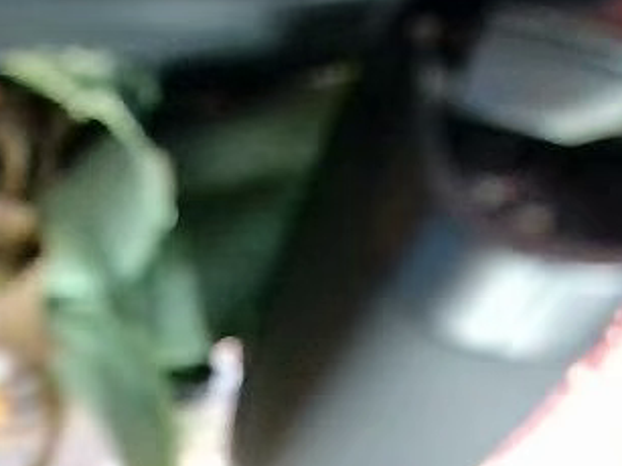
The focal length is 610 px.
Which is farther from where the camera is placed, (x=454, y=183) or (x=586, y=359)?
(x=586, y=359)

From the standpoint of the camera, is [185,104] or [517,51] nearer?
[517,51]

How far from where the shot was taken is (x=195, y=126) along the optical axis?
0.080 meters

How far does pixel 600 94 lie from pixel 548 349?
0.028m

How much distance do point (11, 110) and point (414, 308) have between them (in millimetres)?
71

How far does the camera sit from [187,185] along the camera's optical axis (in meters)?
0.089

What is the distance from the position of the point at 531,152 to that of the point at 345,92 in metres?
0.019

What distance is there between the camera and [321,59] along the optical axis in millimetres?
74

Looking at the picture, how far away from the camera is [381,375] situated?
0.206ft

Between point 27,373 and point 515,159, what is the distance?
0.281 feet

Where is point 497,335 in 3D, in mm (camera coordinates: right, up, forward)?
(18, -10, 62)

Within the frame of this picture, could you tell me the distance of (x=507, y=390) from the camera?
0.071m

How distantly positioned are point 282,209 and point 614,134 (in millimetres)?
45

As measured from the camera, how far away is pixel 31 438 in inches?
4.39

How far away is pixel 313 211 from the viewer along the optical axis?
0.217 ft

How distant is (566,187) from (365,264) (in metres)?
0.018

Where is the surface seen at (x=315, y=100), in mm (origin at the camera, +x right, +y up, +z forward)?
(0, 18, 85)

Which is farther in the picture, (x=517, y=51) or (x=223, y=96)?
(x=223, y=96)

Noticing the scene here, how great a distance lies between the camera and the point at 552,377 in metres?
0.074

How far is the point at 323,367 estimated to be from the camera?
65 millimetres

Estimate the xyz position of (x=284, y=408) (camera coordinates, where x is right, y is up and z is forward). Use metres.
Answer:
(-0.003, -0.021, 0.073)
